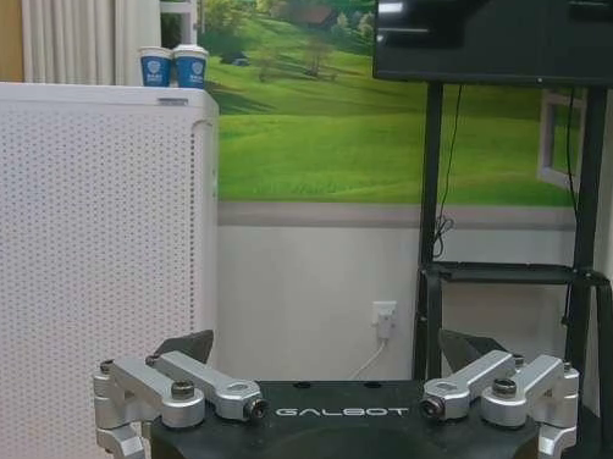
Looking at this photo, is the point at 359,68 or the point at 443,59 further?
the point at 359,68

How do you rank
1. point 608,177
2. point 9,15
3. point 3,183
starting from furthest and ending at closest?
point 608,177 > point 9,15 > point 3,183

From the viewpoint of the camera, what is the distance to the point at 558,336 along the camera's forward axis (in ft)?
5.72

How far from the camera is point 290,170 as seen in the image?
63.66 inches

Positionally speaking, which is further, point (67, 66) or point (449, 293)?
point (449, 293)

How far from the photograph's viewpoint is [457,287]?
170.0 centimetres

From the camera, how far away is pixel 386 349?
5.623ft

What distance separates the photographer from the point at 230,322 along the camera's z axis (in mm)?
1671

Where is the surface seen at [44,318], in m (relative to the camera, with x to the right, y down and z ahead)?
(-0.627, 0.212, 1.143)

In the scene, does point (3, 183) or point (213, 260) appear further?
point (213, 260)

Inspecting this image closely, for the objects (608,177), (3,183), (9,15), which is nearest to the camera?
(3,183)

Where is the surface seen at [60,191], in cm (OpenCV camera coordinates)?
(-57.1, -8.9, 110.9)

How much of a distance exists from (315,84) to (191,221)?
71.0 cm

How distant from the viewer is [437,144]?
1510 millimetres

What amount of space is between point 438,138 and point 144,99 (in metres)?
0.88

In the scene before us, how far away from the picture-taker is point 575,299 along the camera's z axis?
158.9 centimetres

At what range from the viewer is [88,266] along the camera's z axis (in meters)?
1.13

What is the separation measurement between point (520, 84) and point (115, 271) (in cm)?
120.1

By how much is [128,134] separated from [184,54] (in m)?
0.26

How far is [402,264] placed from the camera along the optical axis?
1.68m

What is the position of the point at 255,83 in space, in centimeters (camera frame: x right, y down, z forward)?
(-16.6, -47.7, 157.7)

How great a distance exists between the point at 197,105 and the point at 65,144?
315 millimetres

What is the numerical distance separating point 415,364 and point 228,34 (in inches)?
48.91
